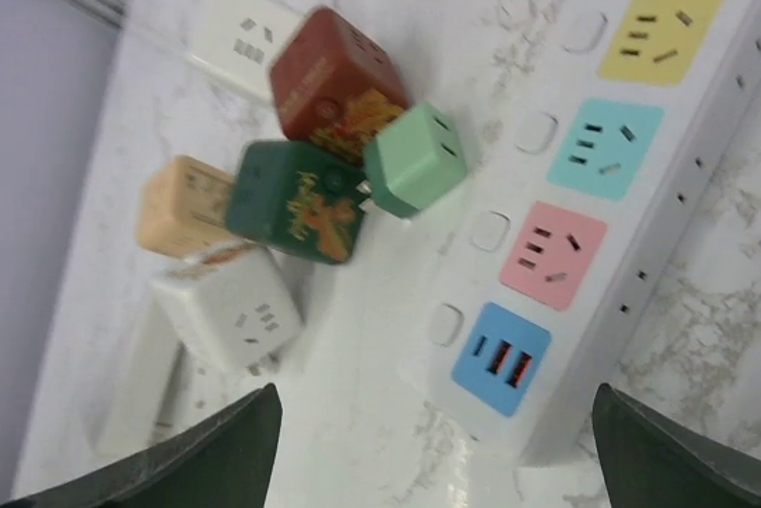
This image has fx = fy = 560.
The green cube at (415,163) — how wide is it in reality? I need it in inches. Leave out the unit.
2.1
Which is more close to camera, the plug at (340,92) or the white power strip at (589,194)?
white power strip
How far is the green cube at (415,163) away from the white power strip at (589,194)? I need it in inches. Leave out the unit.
4.0
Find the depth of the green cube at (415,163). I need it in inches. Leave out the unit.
10.4
